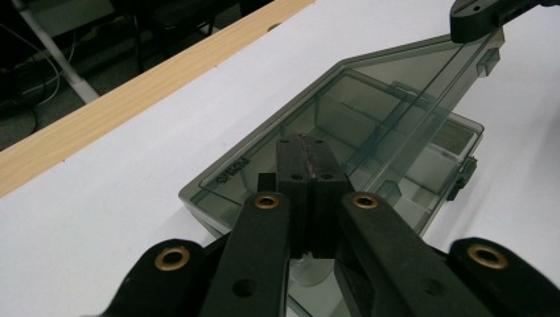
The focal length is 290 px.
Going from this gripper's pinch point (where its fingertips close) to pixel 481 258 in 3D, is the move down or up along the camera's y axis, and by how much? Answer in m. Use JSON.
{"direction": "down", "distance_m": 0.017}

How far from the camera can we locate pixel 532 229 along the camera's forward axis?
213mm

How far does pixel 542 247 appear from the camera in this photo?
0.670 feet

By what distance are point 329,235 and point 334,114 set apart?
190 mm

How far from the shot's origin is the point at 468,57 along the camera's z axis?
0.522 ft

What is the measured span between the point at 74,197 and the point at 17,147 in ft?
0.48

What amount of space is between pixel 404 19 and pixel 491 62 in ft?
0.96

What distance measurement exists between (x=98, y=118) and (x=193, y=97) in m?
0.13

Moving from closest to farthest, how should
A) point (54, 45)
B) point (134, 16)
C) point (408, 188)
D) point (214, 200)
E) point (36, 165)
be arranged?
point (214, 200), point (408, 188), point (36, 165), point (134, 16), point (54, 45)

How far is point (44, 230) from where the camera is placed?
238 mm

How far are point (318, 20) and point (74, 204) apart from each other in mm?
380

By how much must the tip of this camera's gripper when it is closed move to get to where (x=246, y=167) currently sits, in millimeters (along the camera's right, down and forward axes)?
(-36, 5, 109)

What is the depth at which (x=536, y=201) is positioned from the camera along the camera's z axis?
226 millimetres

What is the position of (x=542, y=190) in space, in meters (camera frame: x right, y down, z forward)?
(0.213, 0.026, 0.231)

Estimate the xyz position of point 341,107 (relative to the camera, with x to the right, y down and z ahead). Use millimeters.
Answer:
(54, -45, 253)

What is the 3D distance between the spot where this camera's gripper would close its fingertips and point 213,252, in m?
0.06

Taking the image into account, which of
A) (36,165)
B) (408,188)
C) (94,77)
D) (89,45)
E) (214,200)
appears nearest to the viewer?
(214,200)

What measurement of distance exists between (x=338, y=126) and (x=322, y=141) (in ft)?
0.51

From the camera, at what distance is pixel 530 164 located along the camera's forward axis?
0.812 feet

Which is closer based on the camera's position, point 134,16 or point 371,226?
point 371,226

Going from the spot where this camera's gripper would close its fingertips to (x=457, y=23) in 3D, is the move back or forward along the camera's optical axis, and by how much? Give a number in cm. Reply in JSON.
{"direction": "forward", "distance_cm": 4.8}

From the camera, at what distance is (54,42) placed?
1373 millimetres

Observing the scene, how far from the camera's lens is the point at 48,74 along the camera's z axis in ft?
4.91

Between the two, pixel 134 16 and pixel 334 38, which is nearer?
pixel 334 38

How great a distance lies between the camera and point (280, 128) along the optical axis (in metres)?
0.24

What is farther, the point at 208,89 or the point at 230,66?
the point at 230,66

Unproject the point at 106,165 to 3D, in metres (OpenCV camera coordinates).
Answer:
(-0.169, 0.007, 0.277)
